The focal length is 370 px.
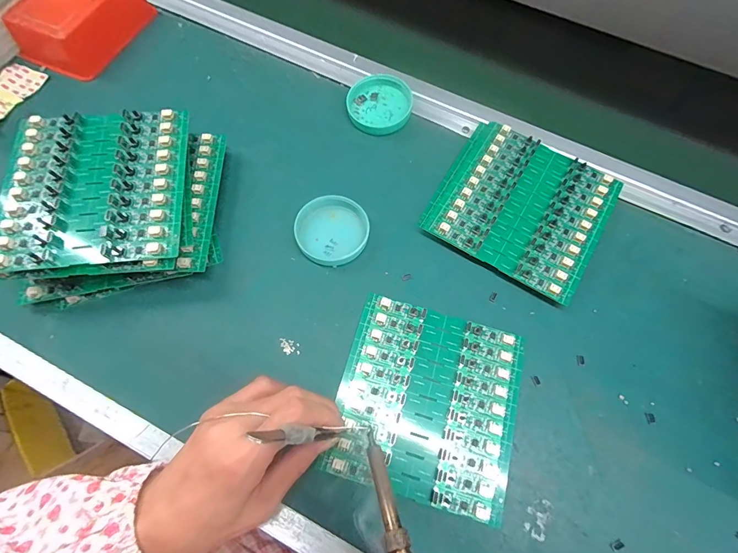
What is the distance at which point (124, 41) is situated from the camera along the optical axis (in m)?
0.416

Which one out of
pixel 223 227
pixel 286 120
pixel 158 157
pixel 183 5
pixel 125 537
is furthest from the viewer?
pixel 183 5

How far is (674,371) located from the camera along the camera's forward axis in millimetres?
306

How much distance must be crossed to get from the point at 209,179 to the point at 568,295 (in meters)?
0.325

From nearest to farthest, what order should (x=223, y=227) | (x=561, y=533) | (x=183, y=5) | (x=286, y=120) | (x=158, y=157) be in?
(x=561, y=533)
(x=158, y=157)
(x=223, y=227)
(x=286, y=120)
(x=183, y=5)

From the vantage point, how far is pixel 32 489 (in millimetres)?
247

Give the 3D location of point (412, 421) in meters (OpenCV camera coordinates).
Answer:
(0.033, 0.109, 0.283)

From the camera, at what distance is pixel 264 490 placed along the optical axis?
22.8cm

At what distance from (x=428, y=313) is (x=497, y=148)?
173 millimetres

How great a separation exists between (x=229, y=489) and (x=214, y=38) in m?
0.464

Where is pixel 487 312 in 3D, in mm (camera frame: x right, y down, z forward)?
(100, 30, 317)

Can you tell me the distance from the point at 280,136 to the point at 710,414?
446 millimetres

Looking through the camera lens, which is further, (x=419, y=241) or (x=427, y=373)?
(x=419, y=241)

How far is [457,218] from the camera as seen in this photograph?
0.333 meters

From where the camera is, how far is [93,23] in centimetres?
38.7

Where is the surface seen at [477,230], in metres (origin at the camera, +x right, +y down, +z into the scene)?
(0.096, -0.041, 0.331)

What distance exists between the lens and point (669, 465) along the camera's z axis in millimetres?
278

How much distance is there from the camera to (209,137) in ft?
1.136

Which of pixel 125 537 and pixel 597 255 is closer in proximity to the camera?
pixel 125 537

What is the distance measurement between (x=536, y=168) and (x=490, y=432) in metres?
0.242

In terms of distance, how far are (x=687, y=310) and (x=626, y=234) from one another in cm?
8.2

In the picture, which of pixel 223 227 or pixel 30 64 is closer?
pixel 223 227

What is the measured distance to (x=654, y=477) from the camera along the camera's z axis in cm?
27.5
